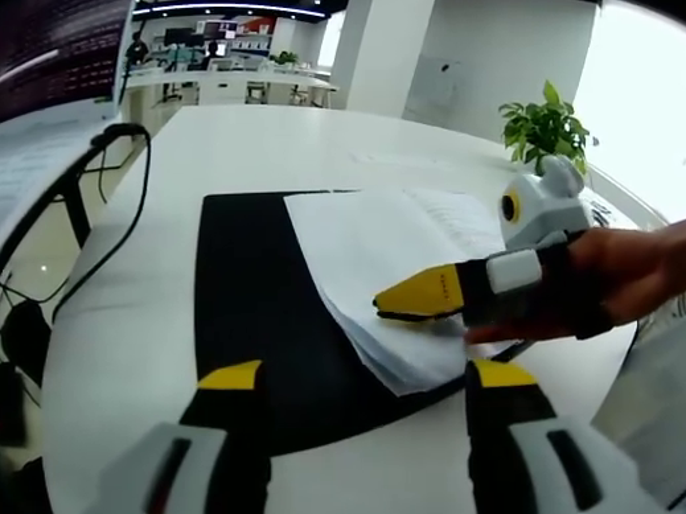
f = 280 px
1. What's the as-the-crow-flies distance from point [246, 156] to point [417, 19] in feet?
9.8 feet
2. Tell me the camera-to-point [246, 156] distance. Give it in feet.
1.6 feet
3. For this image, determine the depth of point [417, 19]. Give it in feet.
6.8 feet
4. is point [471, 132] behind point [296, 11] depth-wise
no
